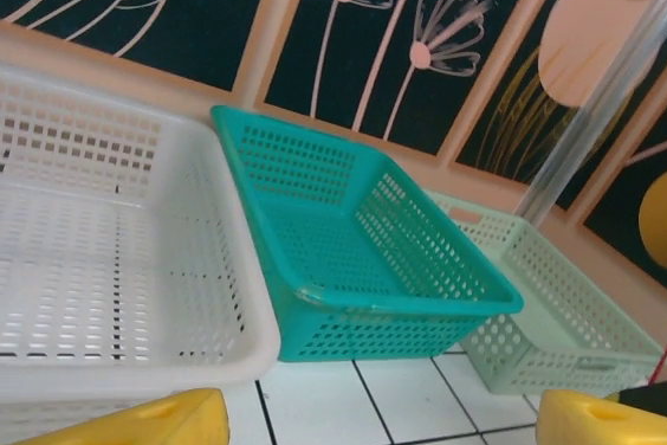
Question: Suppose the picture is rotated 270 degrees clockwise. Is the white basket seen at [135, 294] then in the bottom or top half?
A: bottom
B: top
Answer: A: bottom

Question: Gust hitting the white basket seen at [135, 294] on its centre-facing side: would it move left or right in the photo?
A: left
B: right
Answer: A: left

